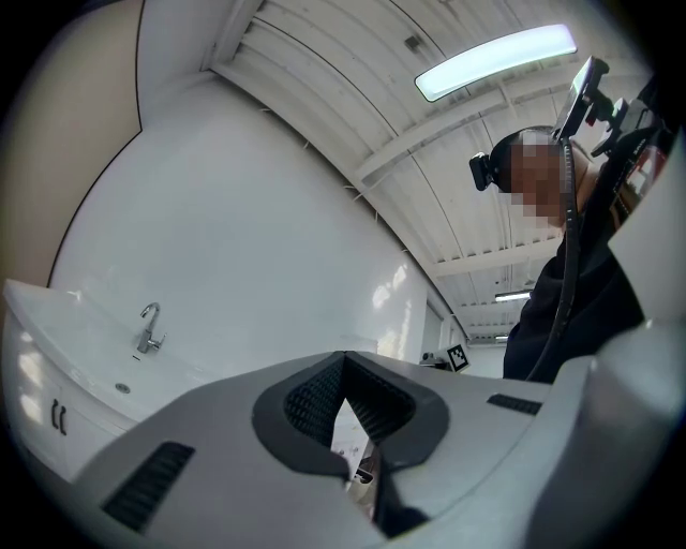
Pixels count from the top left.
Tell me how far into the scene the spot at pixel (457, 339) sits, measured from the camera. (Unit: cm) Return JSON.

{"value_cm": 413.9}

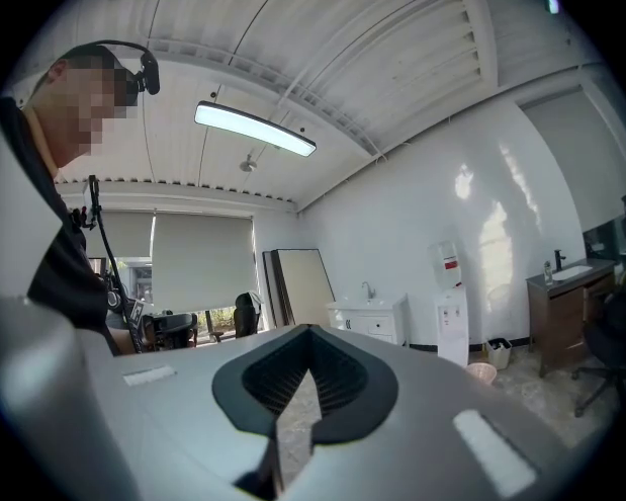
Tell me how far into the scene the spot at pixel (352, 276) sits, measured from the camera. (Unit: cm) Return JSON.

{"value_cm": 247.2}

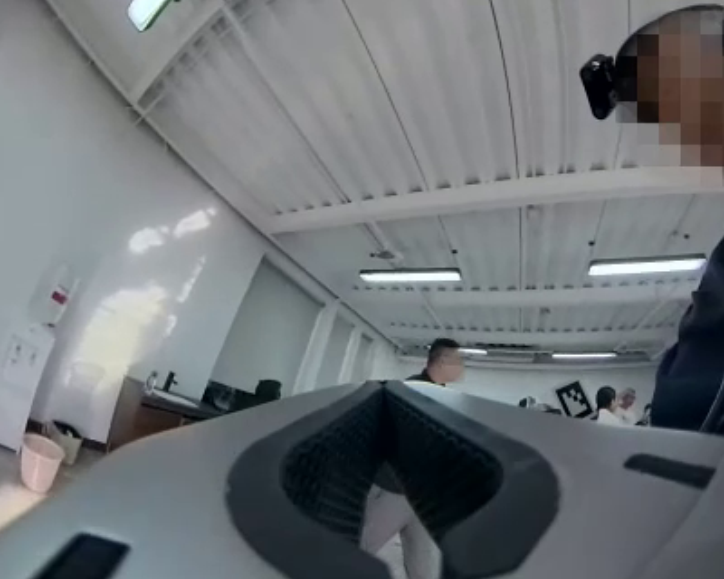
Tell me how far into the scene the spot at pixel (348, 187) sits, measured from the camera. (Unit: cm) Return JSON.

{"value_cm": 239.5}

